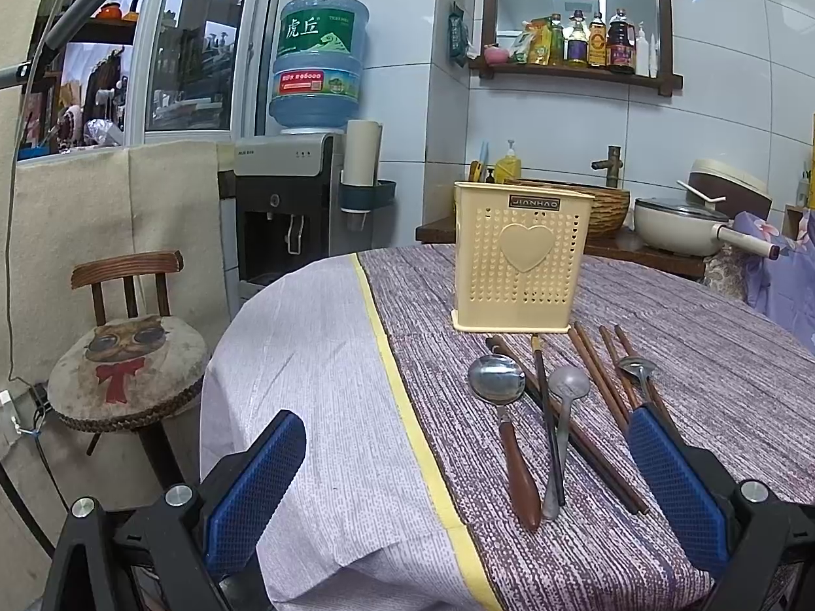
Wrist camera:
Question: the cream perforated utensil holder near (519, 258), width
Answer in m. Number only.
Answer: 0.131

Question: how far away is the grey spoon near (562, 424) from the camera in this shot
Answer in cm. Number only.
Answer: 26.6

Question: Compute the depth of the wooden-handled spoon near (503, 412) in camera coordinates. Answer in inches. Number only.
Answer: 11.2

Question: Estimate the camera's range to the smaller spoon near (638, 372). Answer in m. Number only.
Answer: 0.329

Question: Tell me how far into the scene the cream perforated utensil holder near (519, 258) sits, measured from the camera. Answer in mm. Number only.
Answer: 404

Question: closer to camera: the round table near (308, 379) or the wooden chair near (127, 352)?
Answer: round table

